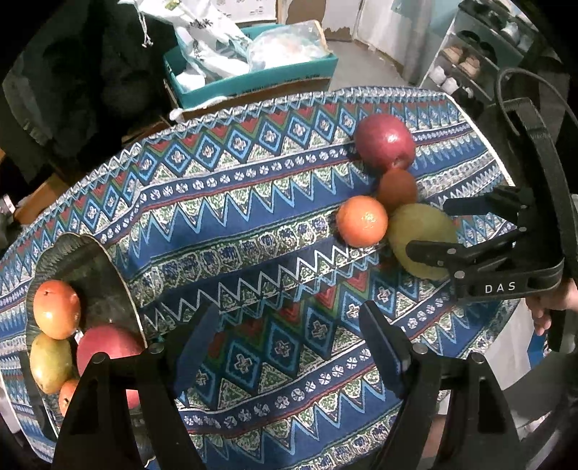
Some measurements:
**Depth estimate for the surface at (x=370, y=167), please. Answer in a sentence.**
The surface at (x=370, y=167) appears at a camera distance of 24.7 centimeters.

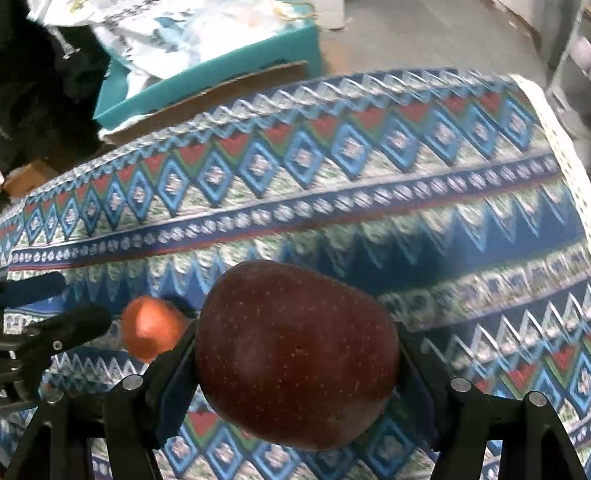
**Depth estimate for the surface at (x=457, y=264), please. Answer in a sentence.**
The surface at (x=457, y=264) appears at a camera distance of 16.7 centimeters.

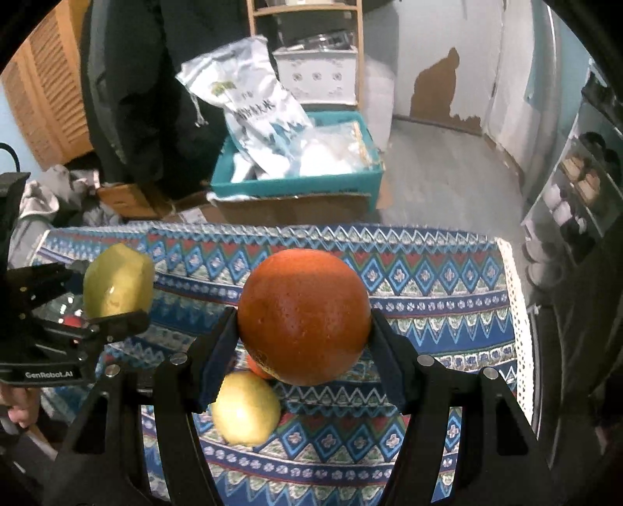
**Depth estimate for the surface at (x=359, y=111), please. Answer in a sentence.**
The surface at (x=359, y=111) appears at a camera distance of 58.5 centimeters.

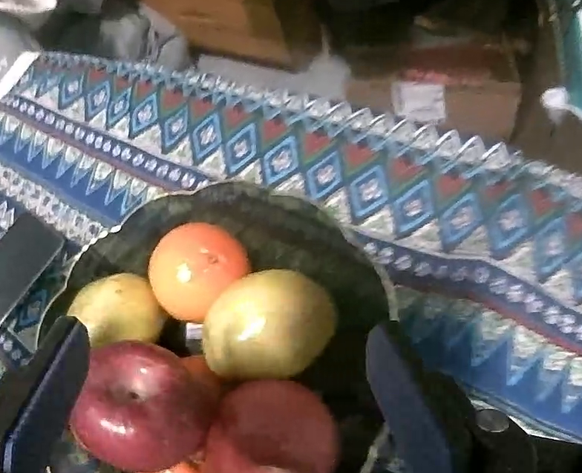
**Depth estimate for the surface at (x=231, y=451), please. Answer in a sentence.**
The surface at (x=231, y=451) appears at a camera distance of 20.9 centimeters.

